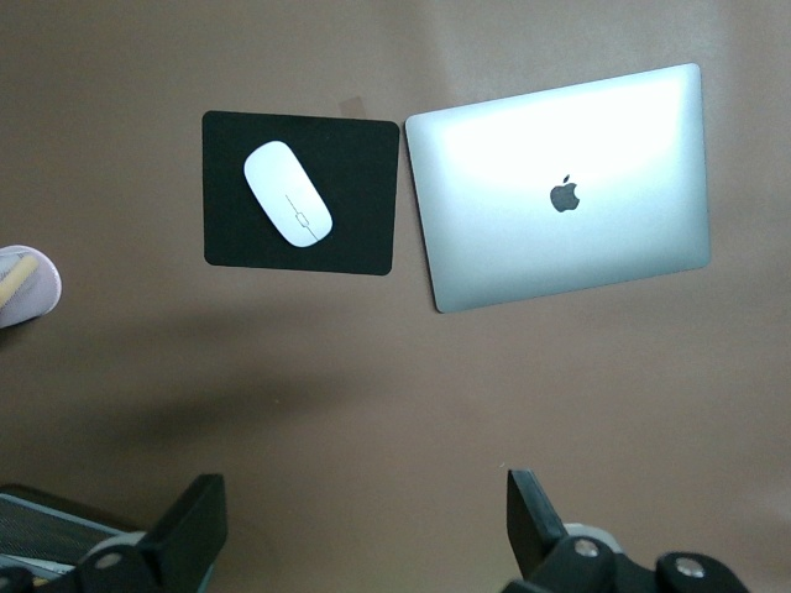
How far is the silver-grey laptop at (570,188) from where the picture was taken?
50.1 cm
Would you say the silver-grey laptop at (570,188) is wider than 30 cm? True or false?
False
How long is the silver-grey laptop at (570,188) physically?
30.0 cm
